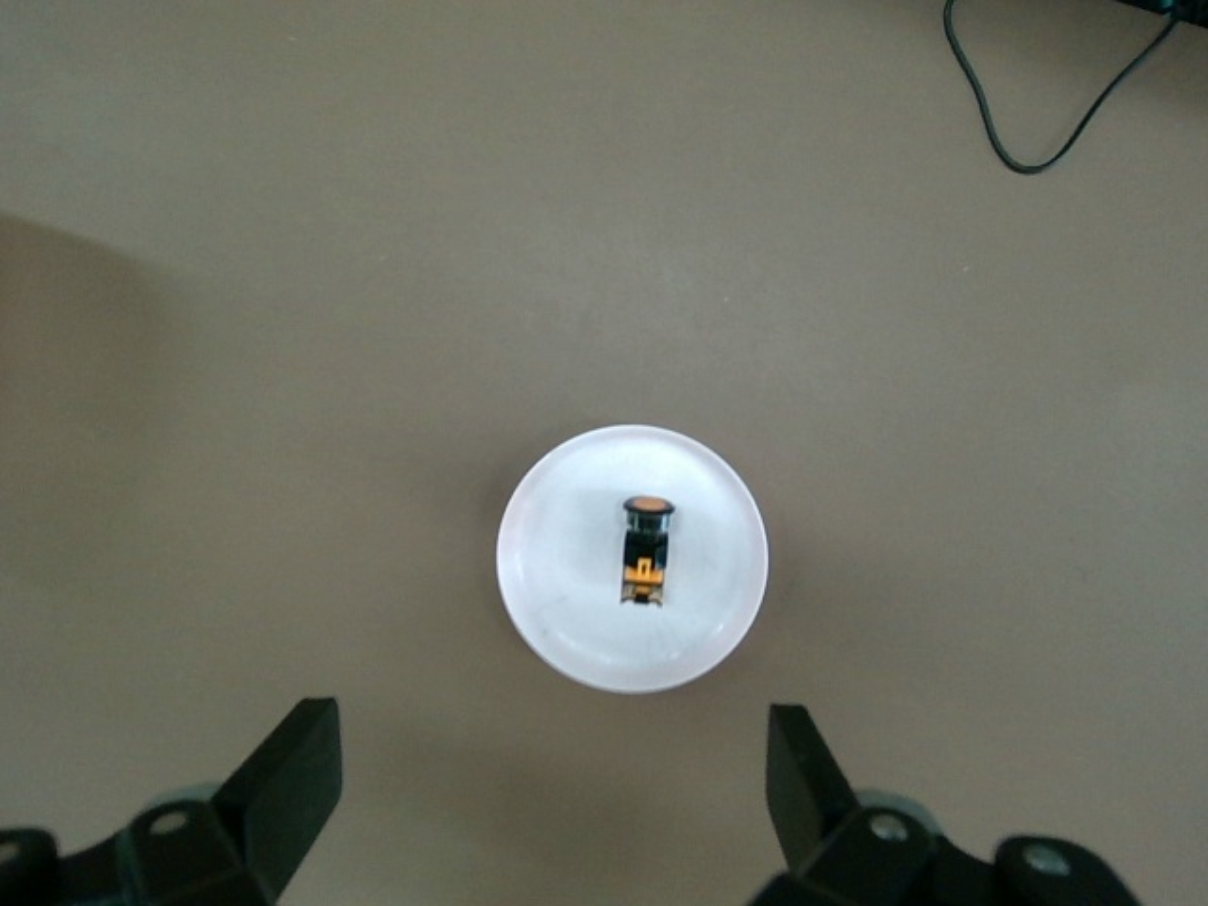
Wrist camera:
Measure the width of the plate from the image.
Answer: 18.5 cm
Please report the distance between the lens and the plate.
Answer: 51.3 cm
